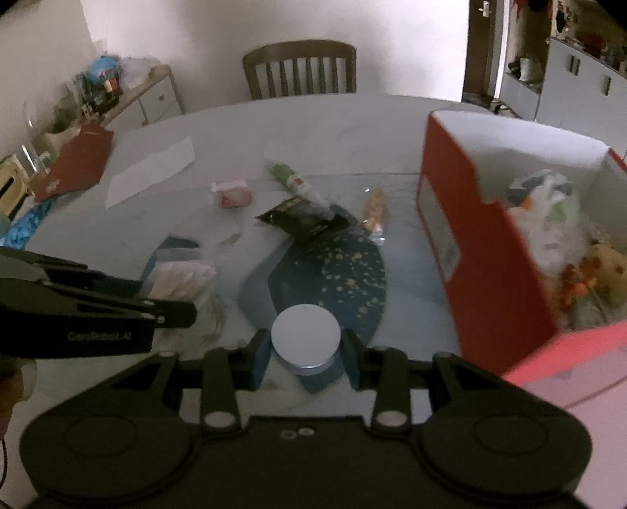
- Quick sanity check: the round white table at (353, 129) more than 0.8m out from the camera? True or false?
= False
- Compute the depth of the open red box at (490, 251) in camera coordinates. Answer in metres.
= 0.15
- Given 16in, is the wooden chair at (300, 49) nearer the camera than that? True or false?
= False
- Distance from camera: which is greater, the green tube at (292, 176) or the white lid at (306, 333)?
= green tube
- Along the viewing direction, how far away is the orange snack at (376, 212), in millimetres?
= 272
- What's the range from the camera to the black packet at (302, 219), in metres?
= 0.25
